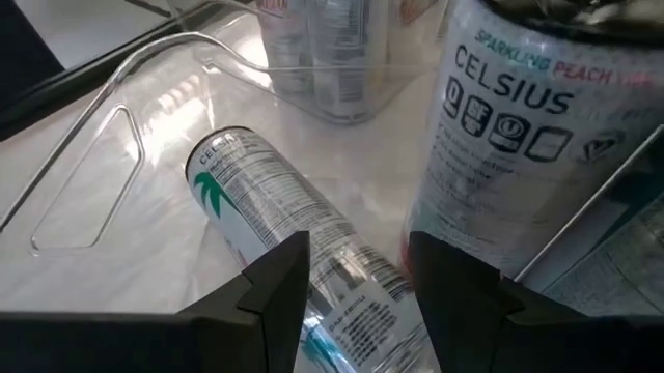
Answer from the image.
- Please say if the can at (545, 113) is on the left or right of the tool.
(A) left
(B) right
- (B) right
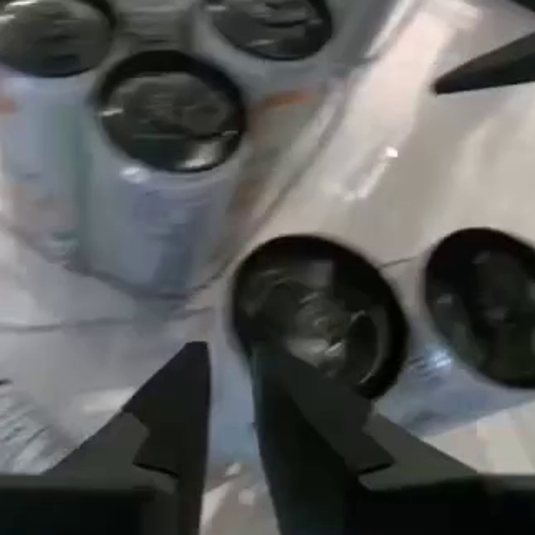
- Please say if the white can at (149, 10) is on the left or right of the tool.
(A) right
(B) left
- (B) left
